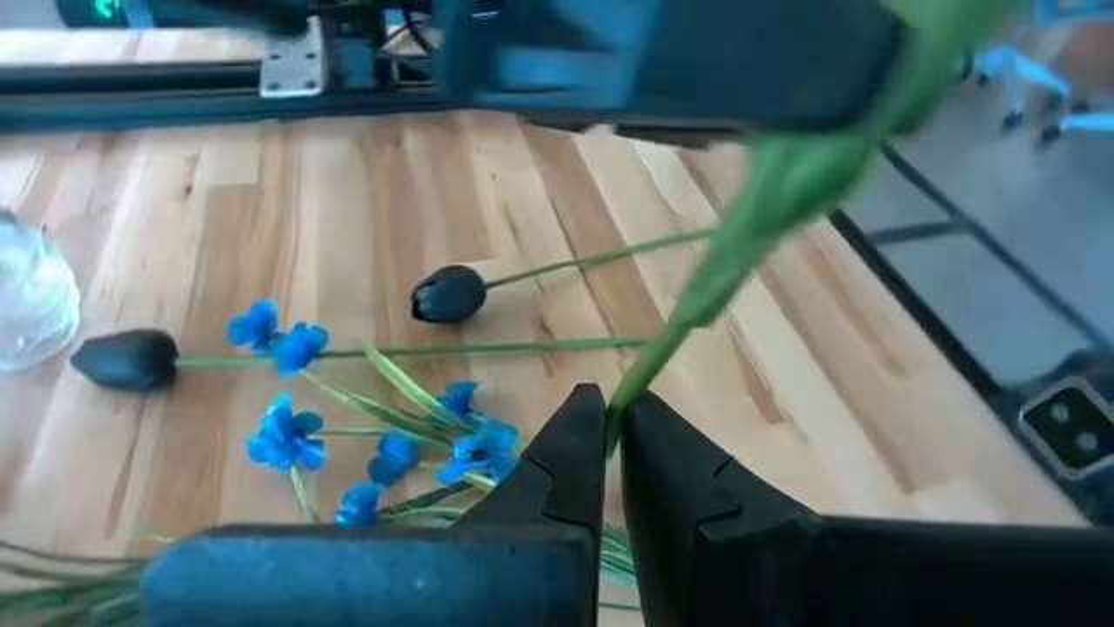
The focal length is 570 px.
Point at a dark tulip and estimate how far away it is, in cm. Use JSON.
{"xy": [126, 359], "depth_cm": 28.9}
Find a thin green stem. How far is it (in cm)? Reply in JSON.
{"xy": [296, 472], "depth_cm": 28.6}
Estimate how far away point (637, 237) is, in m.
0.43
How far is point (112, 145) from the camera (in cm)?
44.5
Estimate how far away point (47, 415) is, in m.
0.29
